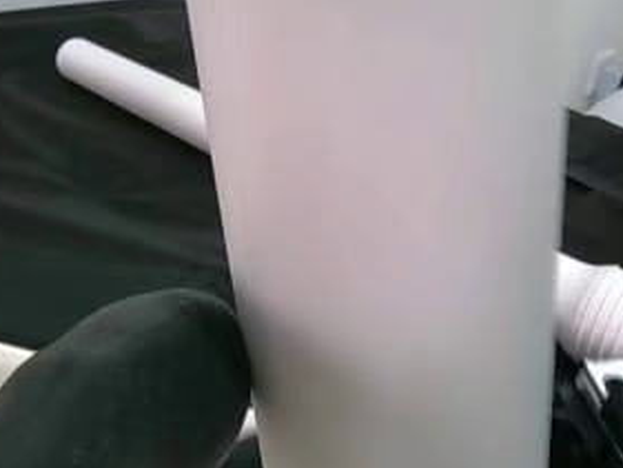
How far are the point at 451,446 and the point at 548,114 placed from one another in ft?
0.121

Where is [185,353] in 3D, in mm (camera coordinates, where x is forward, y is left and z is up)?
(86, 12, -11)

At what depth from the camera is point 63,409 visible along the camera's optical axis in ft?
0.233

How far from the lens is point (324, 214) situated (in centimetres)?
8.4

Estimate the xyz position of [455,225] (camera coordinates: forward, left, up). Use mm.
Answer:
(84, -14, 1)

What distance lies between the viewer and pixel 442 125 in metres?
0.080

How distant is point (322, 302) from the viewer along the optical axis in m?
0.088

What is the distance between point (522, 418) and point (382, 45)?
0.153ft

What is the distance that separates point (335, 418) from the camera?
9.4 cm

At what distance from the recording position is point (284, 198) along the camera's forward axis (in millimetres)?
86

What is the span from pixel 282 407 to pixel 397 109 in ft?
0.119

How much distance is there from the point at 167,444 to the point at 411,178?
0.103 ft

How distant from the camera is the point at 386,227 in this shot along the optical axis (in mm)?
83

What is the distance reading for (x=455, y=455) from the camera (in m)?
0.097

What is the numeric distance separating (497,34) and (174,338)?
4.0 centimetres

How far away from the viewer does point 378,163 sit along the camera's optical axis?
0.082 m

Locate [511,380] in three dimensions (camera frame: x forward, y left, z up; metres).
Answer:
(0.096, -0.022, -0.016)
